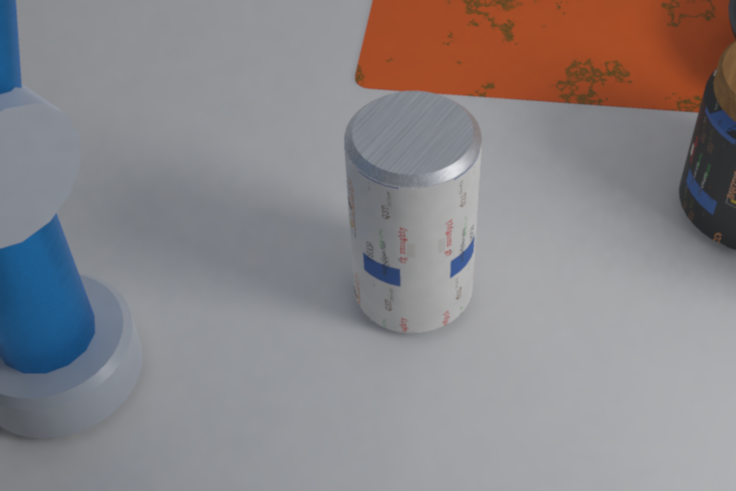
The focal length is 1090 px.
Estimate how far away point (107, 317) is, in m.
0.562
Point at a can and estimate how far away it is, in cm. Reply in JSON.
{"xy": [412, 209], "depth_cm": 51.2}
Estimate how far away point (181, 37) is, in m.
0.766
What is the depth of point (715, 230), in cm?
61.4
